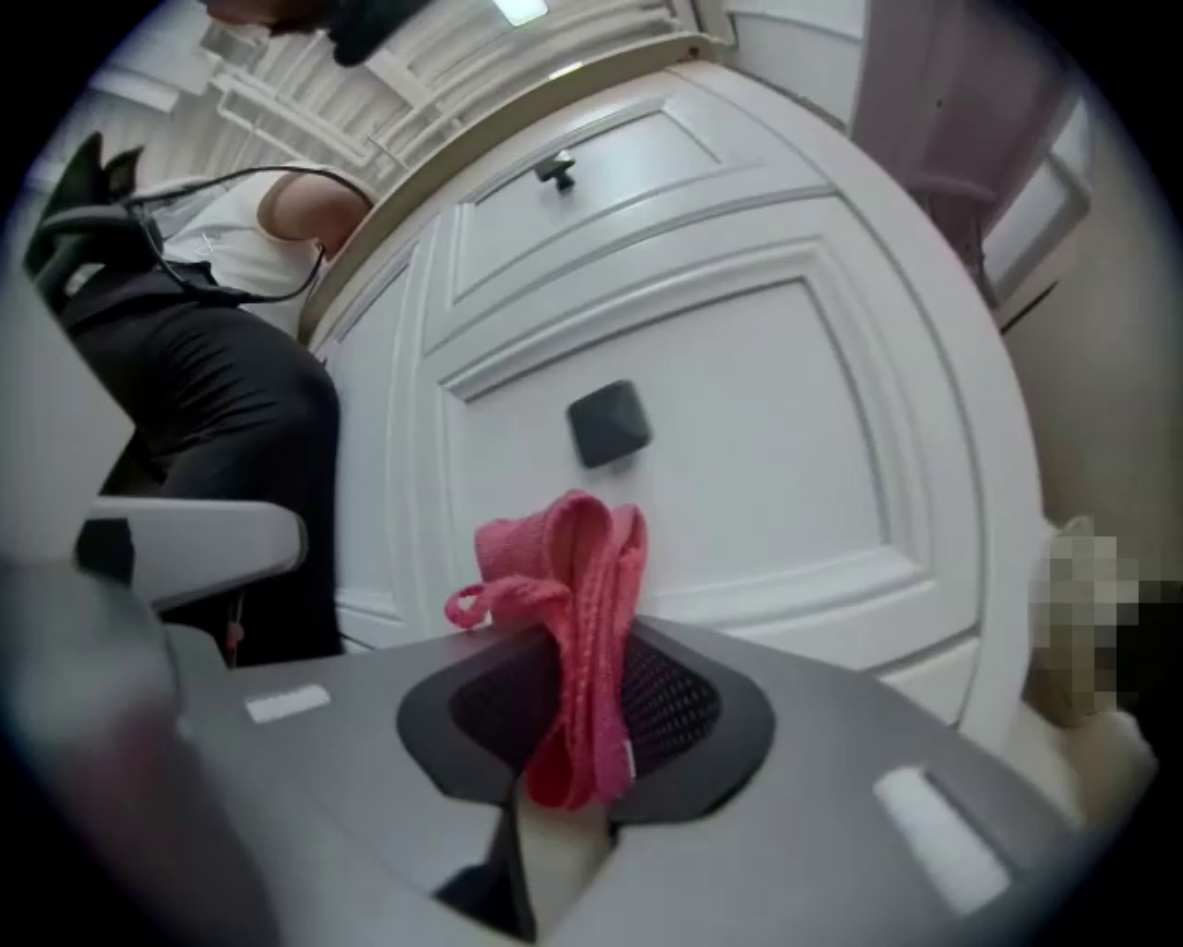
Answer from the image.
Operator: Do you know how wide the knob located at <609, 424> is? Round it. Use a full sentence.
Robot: The real width of the knob located at <609, 424> is roughly 3 centimeters.
